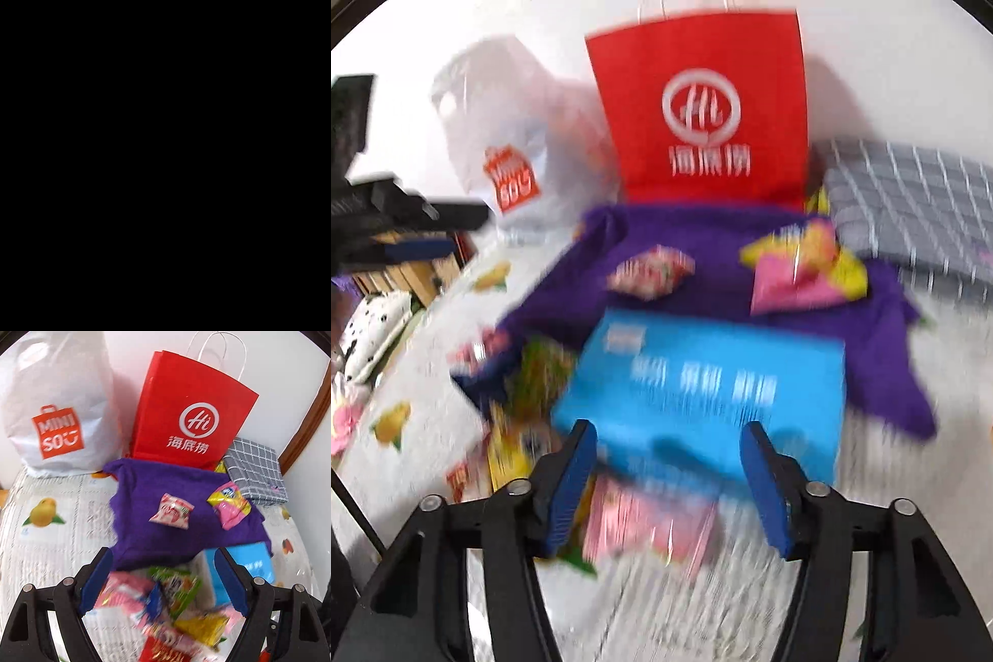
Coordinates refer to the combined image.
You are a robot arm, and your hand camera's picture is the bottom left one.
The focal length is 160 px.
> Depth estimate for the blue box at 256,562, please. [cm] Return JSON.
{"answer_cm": 22.0}
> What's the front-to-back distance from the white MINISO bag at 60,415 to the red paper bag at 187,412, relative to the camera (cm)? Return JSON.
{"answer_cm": 8.8}
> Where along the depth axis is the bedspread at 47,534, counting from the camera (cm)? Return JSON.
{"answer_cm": 20.1}
